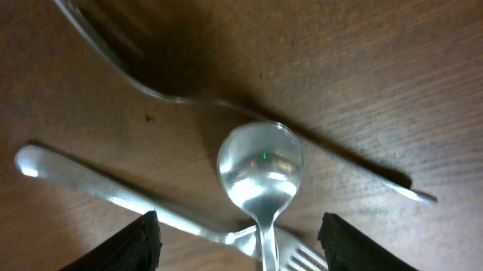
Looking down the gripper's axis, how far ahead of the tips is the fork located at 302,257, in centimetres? 3.3 cm.
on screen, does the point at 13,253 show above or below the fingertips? Below.
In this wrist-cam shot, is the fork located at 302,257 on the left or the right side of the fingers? Right.
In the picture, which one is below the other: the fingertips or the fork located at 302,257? The fork located at 302,257.
